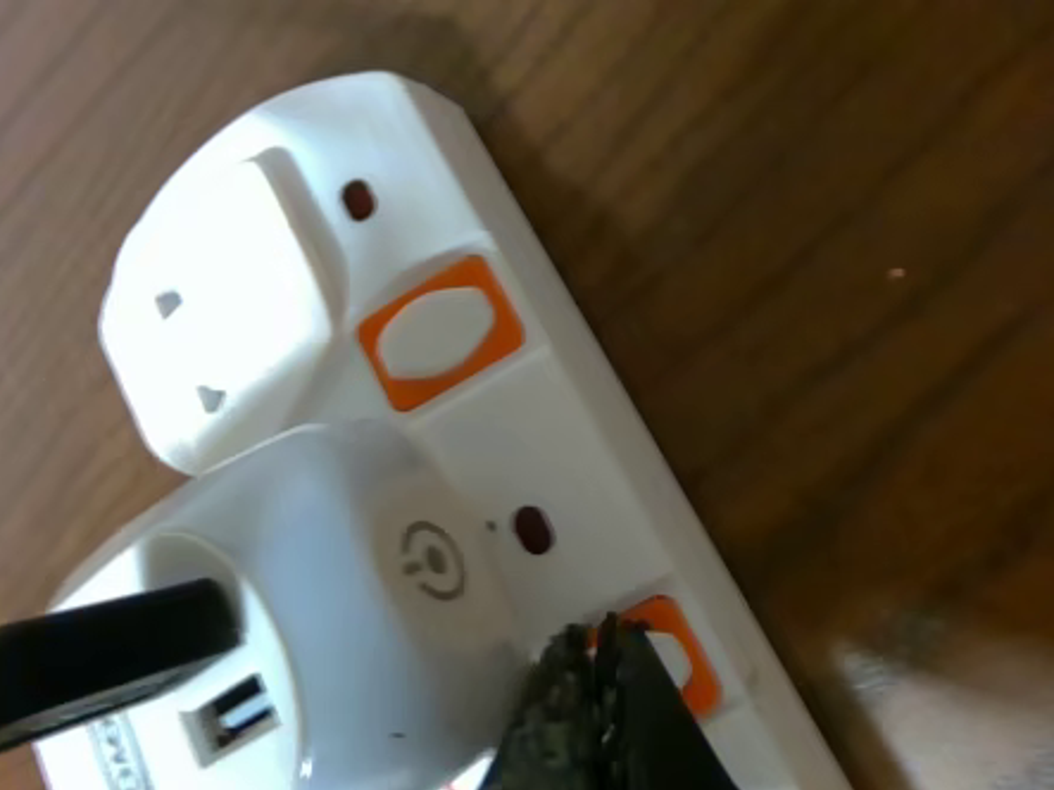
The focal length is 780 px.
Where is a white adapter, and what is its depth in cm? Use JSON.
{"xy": [274, 757], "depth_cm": 7.9}
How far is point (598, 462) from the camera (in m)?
0.106
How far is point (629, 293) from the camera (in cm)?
12.3
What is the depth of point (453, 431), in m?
0.109
